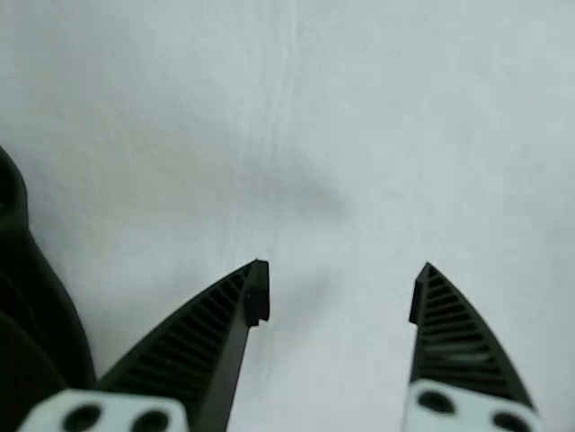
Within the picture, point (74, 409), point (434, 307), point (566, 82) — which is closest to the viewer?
point (74, 409)

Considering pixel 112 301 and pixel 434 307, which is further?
pixel 112 301

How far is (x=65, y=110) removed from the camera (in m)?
0.156

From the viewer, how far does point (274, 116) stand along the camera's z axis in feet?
0.506

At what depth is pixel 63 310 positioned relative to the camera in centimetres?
15.9

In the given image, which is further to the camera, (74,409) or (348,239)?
(348,239)

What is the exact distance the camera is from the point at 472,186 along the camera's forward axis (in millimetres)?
155

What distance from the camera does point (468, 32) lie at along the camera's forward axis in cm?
15.0

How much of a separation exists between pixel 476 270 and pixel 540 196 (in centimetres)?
3.7

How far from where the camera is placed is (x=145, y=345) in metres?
0.092

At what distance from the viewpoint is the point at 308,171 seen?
0.512 feet

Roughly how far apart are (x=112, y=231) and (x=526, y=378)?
0.174 metres

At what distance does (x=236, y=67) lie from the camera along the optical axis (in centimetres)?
15.3

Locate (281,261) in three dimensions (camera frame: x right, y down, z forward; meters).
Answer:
(-0.002, 0.018, 0.160)

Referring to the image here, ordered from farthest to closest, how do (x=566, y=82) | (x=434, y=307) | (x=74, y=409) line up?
(x=566, y=82) → (x=434, y=307) → (x=74, y=409)

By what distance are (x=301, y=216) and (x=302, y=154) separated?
0.94 inches

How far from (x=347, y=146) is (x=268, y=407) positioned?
109 millimetres

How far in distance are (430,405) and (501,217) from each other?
0.341ft

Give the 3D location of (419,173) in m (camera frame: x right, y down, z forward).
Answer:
(0.050, -0.016, 0.155)

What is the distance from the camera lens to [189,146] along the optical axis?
15.6 centimetres

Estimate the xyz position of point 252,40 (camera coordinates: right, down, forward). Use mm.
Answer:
(-13, -65, 152)

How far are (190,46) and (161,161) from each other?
0.044 m

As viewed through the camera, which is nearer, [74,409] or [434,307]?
[74,409]
